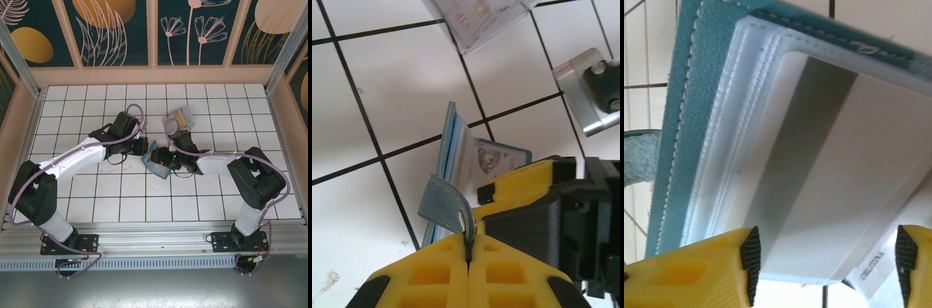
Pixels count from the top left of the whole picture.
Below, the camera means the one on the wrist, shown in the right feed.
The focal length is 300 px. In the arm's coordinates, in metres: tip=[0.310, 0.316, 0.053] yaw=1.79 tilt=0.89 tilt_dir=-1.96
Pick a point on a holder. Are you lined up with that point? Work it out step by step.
Holder: pixel (678, 99)
Spot straight below the gripper: (872, 225)
Error right in the image ≈ -0.010 m
Error up in the image ≈ 0.044 m
Image right, in the arm's axes = (cos(yaw), sin(yaw)) = (cos(1.79), sin(1.79)) = (-0.217, 0.976)
Image up, in the arm's axes = (-sin(yaw), cos(yaw)) = (-0.976, -0.217)
Move = error right × image right + error up × image up = -0.010 × (-0.217, 0.976) + 0.044 × (-0.976, -0.217) = (-0.041, -0.019) m
New position = tip + move = (0.310, 0.316) + (-0.041, -0.019) = (0.269, 0.297) m
Length of the move = √((-0.041)² + (-0.019)²) = 0.045 m
Lined up (within 0.02 m)? 0.045 ≥ 0.02, so no
